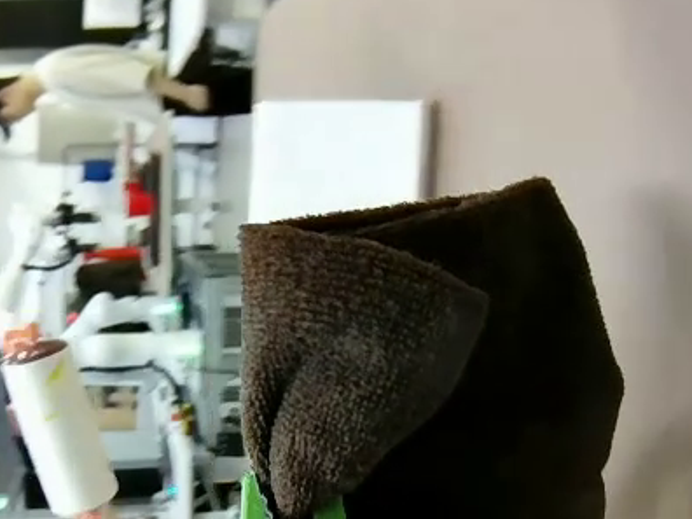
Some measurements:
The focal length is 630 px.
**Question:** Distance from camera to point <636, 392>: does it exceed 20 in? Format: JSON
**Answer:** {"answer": false}

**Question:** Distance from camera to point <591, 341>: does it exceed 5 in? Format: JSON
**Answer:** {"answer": true}

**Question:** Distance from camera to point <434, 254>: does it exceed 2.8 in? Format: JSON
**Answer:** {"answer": true}

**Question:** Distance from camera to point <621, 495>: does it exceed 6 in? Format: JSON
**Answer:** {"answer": true}

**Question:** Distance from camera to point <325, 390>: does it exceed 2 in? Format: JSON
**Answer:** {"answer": true}

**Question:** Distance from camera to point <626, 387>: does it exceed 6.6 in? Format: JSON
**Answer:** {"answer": true}

